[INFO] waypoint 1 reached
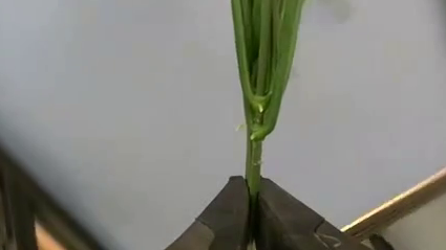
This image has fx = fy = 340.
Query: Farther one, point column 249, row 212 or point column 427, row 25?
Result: The more distant is point column 427, row 25.
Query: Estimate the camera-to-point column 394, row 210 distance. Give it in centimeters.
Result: I'd estimate 31.7 cm.
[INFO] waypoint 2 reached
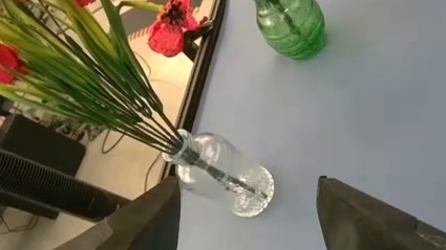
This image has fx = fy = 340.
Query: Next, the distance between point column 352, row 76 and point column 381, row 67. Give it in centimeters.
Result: approx 3.1 cm
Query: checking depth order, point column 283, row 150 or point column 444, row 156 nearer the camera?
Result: Point column 444, row 156 sits closer.
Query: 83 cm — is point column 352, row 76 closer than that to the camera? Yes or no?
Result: yes
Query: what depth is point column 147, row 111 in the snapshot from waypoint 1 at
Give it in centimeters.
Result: Around 27.8 cm.
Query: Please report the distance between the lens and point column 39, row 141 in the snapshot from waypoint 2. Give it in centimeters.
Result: I'd say 249.8 cm.
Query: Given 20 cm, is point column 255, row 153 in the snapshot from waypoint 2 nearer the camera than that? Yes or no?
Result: no
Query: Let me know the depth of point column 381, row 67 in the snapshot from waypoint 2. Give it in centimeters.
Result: Looks like 36.3 cm.
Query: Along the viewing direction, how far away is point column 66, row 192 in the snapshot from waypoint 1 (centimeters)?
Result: It's 30.0 cm away.
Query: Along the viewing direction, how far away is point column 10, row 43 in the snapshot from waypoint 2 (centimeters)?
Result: About 20.1 cm.
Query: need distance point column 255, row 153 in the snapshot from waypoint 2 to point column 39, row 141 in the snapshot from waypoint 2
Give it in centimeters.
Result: approx 251.3 cm
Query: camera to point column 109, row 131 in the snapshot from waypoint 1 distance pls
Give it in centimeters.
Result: That's 28.3 cm.
